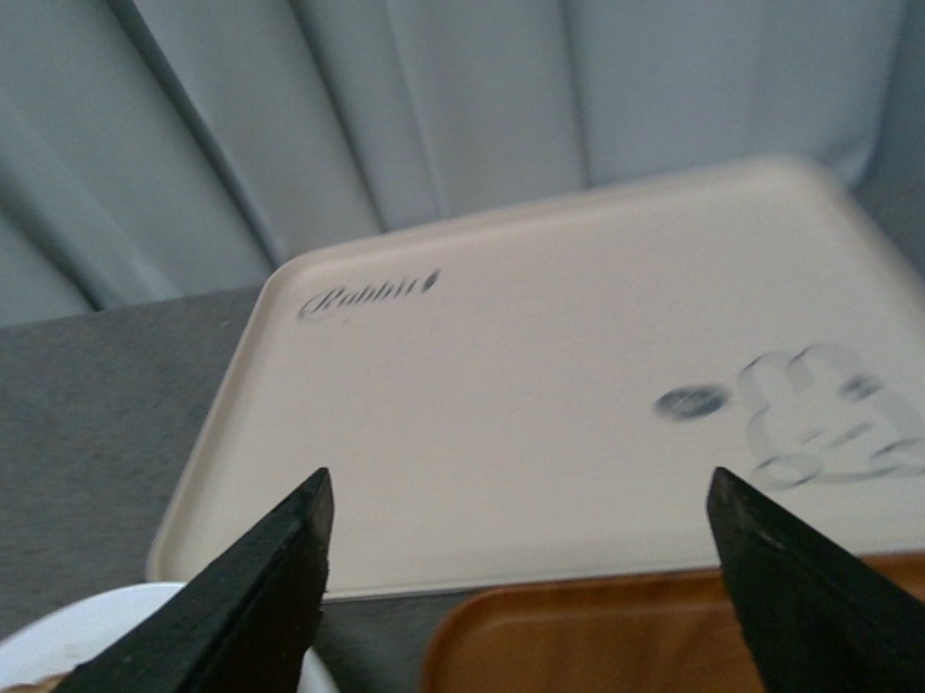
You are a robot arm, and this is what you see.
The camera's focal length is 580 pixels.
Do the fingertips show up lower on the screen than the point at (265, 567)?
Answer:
no
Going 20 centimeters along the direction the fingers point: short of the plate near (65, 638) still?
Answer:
no
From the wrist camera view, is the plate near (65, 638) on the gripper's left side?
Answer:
yes
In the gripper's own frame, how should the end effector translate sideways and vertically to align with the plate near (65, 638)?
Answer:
17.9 centimeters to the left / 16.0 centimeters down
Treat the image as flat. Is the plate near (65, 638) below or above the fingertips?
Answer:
below
